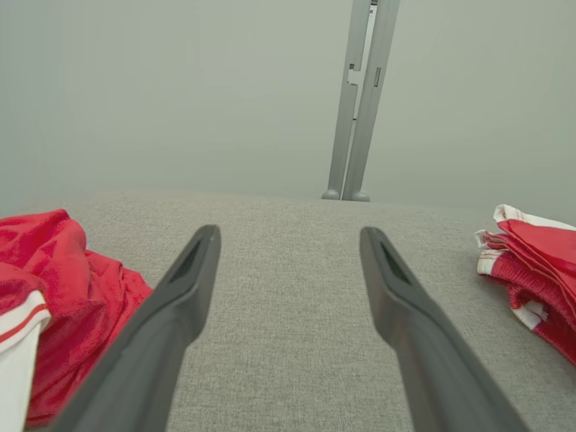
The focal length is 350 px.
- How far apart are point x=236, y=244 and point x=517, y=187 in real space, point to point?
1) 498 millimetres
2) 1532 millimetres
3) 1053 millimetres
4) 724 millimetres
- 4)
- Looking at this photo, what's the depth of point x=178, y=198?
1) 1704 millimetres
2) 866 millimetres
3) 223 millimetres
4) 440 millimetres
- 4)
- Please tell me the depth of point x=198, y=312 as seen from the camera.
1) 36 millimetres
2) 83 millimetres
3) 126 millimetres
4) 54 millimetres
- 2)
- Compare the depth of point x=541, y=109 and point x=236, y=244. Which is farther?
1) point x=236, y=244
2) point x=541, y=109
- 2)
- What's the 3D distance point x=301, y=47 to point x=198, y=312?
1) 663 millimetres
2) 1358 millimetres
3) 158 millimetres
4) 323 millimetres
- 1)
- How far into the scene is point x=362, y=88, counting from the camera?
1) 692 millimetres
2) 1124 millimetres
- 1)
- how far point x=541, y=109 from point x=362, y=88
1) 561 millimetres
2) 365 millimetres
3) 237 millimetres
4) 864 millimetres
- 2)
